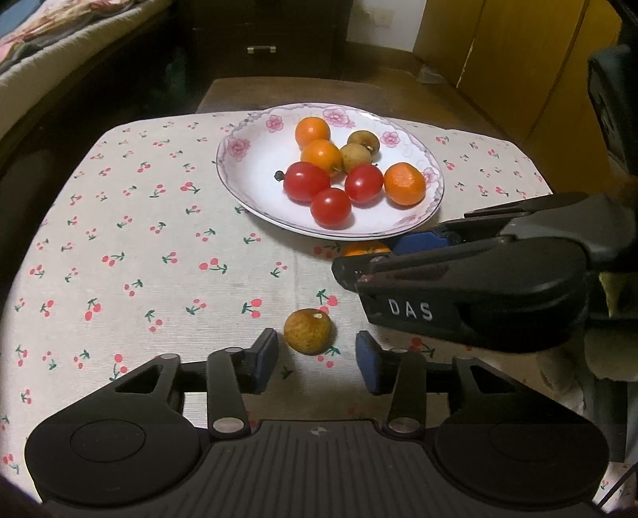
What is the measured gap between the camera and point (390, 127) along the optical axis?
0.268m

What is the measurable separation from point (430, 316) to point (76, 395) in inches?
7.87

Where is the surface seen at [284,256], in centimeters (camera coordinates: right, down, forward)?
(-2.4, -0.9, 20.5)

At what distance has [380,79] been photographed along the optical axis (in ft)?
3.559

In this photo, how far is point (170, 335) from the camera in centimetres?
16.2

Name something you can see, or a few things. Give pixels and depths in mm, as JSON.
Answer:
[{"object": "plate", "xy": [255, 159], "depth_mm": 243}]

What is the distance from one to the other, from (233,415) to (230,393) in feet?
0.036

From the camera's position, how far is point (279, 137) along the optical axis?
0.265m

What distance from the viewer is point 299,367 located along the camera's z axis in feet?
0.538

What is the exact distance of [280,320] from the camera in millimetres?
178

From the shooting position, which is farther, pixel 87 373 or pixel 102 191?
pixel 102 191

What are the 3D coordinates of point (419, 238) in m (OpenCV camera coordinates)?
(0.062, -0.019, 0.175)

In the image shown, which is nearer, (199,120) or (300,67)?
(199,120)

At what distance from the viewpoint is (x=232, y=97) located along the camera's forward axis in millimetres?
360

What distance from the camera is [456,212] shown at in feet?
0.834

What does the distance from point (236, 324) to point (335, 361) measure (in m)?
0.063

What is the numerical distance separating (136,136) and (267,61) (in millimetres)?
761

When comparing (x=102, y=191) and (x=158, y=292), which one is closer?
(x=158, y=292)
